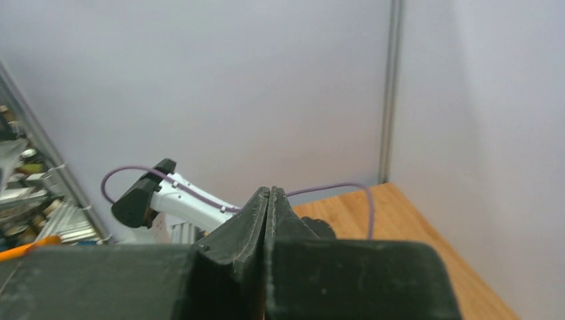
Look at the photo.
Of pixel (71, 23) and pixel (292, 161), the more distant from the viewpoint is pixel (292, 161).
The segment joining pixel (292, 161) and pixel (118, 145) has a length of 0.543 m.
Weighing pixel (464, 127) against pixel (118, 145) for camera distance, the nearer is pixel (464, 127).
